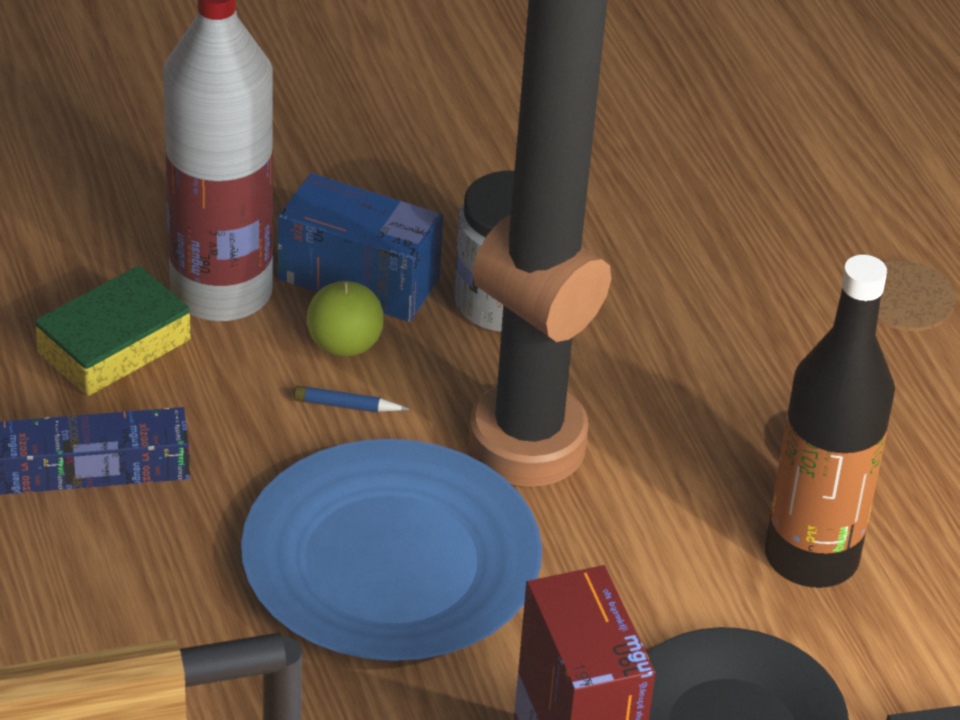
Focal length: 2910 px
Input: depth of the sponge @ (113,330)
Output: From the lens, the sponge @ (113,330) is about 2.40 m away.
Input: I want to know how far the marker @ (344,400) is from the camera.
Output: From where the picture was taken, the marker @ (344,400) is about 2.39 m away.
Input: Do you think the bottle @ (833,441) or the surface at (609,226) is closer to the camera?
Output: Between the bottle @ (833,441) and the surface at (609,226), the one that comes first in depth is the bottle @ (833,441).
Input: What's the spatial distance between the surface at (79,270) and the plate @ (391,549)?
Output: Going straight from the surface at (79,270) to the plate @ (391,549) covers 0.42 m.
